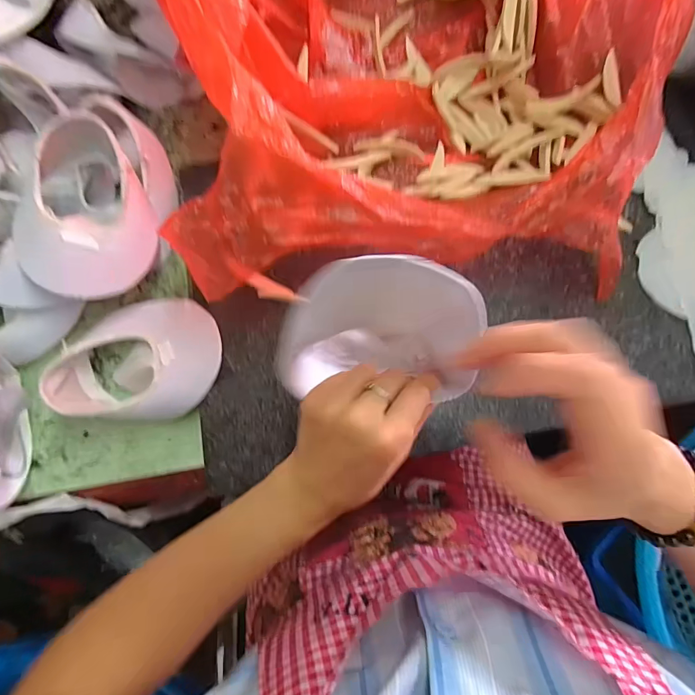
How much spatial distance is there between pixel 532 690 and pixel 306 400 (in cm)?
19.6

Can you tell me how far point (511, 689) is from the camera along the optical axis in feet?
0.662

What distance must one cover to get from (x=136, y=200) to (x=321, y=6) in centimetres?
28.4

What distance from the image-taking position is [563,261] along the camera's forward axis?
408mm

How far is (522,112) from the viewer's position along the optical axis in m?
0.447

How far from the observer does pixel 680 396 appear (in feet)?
1.209

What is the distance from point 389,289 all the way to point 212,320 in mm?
220

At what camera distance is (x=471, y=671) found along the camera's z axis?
0.676ft

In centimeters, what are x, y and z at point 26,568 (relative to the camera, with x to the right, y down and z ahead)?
(-70.9, 48.9, 90.6)

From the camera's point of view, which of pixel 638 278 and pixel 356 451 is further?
pixel 638 278

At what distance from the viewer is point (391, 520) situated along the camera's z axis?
0.389 metres

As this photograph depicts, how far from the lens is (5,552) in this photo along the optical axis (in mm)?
888

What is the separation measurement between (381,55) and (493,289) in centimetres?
31.5

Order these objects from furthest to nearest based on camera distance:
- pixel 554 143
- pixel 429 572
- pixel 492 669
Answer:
pixel 554 143 → pixel 429 572 → pixel 492 669

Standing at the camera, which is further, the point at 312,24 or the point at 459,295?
the point at 312,24

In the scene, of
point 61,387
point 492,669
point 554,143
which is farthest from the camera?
point 554,143

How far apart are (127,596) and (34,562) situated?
0.935m

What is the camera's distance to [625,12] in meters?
0.389

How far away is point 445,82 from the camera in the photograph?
1.553 ft

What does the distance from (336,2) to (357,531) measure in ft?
1.936

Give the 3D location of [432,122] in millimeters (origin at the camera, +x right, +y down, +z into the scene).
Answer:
(90, -238, 449)

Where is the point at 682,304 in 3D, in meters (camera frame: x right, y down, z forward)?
(0.318, -0.040, 0.389)

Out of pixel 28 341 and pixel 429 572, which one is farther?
pixel 28 341
